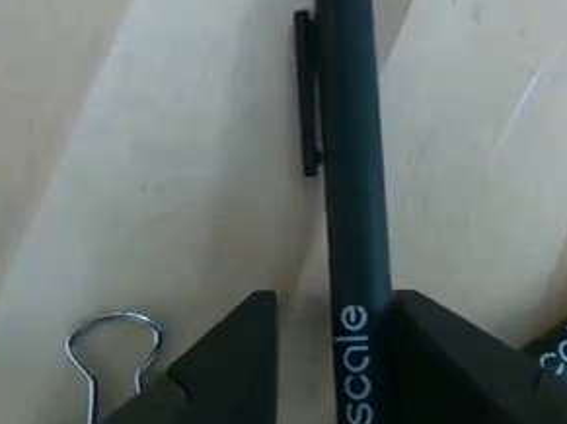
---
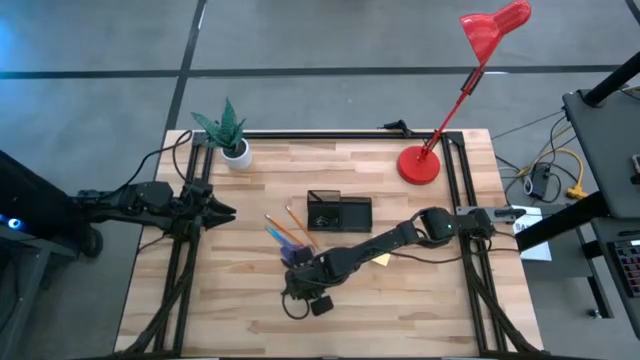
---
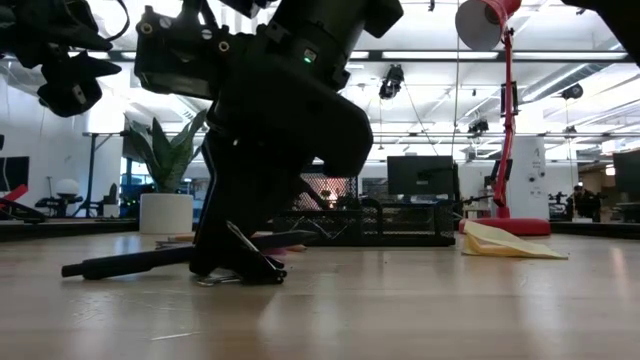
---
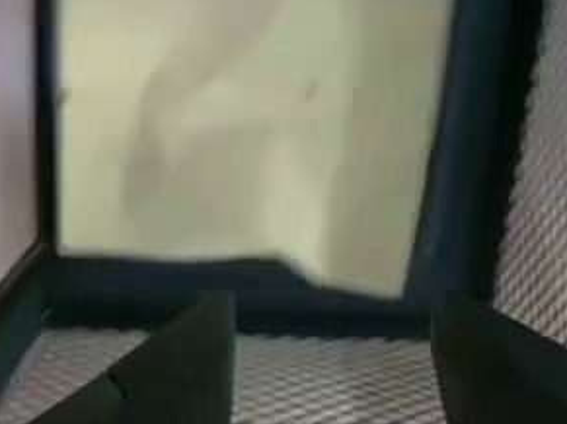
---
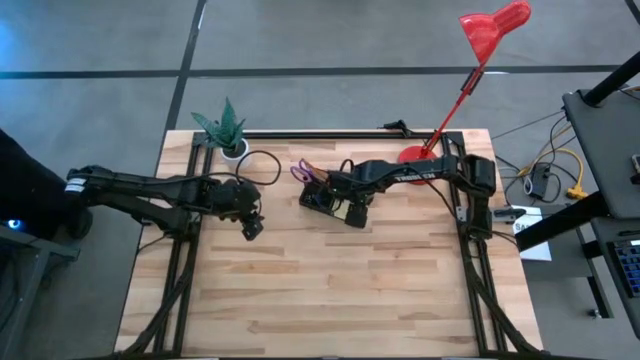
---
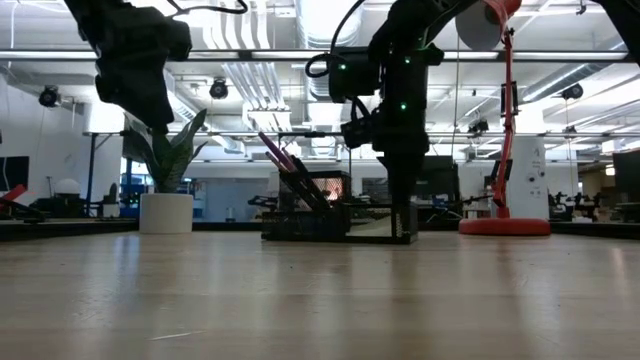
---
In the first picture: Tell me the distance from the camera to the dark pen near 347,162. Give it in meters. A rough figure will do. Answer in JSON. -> {"value_m": 0.10}
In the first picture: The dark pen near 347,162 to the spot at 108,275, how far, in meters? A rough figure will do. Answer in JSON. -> {"value_m": 0.04}
